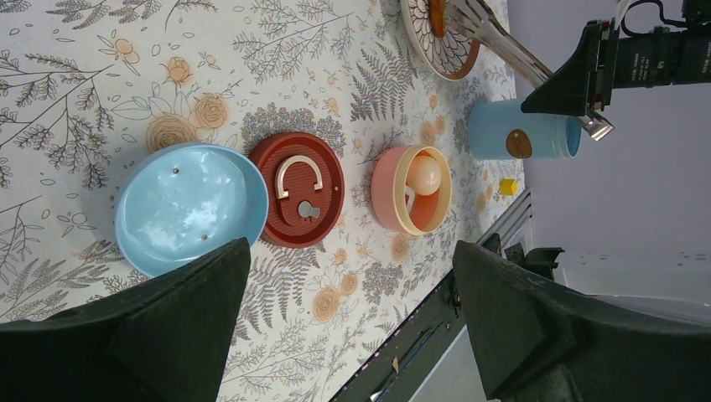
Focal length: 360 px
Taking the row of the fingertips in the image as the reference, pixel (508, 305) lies below it.
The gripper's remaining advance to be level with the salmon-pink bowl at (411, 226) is 179 mm.
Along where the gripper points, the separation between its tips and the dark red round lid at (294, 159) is 176 mm.
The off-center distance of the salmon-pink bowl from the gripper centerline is 67 mm right.
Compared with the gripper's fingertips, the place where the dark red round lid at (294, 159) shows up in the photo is higher.
